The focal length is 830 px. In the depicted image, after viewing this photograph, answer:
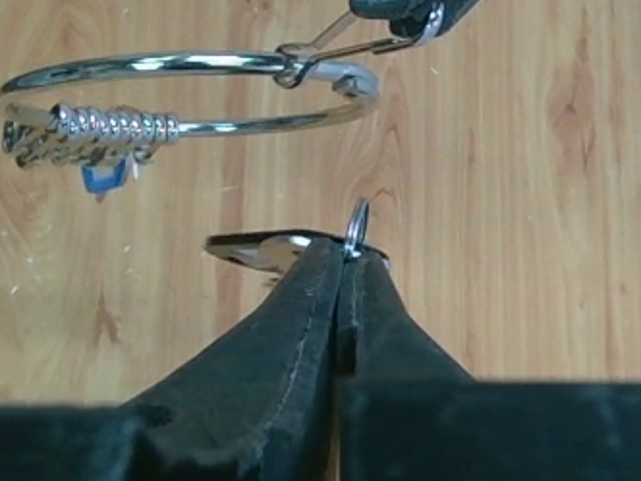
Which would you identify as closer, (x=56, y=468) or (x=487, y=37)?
(x=56, y=468)

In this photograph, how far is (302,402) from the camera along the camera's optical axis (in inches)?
3.33

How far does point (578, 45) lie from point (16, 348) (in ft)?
1.52

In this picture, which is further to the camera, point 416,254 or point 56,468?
point 416,254

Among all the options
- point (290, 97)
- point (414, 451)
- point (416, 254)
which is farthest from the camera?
point (416, 254)

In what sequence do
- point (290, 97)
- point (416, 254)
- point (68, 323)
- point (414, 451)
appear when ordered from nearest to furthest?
point (414, 451), point (68, 323), point (290, 97), point (416, 254)

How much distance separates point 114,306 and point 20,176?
0.240 ft

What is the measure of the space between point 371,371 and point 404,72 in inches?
17.67

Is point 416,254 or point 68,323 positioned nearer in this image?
point 68,323

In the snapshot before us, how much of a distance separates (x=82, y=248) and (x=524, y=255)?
0.30m

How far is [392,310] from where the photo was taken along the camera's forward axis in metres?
0.11

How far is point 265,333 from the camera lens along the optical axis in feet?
0.34

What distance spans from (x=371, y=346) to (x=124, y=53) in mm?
347

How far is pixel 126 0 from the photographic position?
1.359ft

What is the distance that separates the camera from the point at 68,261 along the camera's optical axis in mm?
387

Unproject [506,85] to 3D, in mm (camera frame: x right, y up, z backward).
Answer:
(132, 110, -574)

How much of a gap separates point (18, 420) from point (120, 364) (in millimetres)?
375

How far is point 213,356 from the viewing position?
0.10 m

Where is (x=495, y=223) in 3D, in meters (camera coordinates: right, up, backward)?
(0.118, 0.012, -0.553)

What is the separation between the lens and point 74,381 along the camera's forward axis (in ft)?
1.26

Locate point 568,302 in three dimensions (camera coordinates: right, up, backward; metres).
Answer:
(0.178, -0.044, -0.589)

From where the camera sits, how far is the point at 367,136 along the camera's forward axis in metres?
0.50

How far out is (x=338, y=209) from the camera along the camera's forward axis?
18.86 inches
